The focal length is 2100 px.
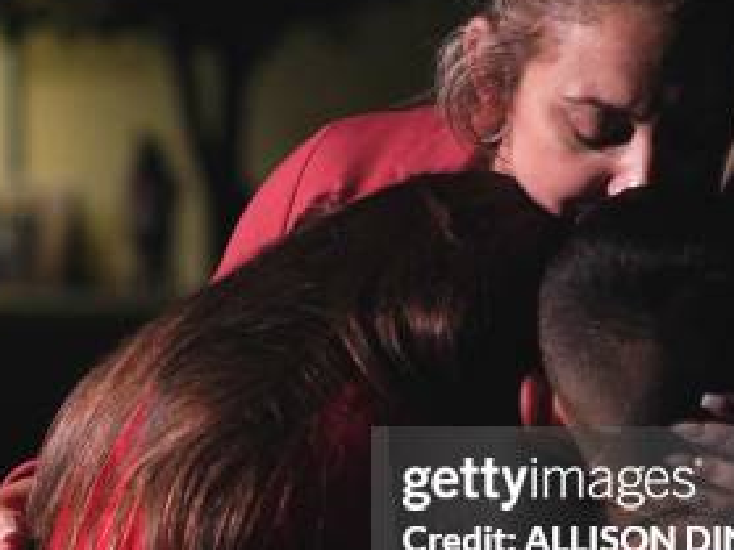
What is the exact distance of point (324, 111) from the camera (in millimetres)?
27553

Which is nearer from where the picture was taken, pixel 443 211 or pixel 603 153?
pixel 443 211

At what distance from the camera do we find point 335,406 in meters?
1.84

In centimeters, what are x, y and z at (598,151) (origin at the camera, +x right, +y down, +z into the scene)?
(27, -14, 244)

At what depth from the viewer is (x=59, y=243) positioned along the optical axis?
30233 millimetres

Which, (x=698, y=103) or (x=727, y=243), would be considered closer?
(x=727, y=243)

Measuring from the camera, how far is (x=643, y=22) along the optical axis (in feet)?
7.81

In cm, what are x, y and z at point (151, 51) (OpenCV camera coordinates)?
(-304, -315, 2948)

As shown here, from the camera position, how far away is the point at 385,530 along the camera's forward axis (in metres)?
1.90

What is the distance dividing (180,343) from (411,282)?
223 mm

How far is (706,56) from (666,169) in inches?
5.3

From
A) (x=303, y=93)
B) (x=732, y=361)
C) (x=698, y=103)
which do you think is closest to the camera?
(x=732, y=361)

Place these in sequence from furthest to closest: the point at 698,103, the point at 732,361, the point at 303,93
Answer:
the point at 303,93 > the point at 698,103 > the point at 732,361

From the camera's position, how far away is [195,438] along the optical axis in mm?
1836

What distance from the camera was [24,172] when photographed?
3110 cm

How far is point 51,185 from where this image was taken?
30.7m

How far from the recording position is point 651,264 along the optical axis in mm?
1780

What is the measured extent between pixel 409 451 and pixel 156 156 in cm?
2329

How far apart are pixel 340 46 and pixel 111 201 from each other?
8.26 metres

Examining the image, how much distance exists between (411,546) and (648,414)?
0.28 metres

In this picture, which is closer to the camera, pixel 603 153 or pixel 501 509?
pixel 501 509

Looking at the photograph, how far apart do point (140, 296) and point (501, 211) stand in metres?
25.6

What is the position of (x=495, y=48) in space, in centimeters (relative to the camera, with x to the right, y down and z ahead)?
(16, -28, 260)
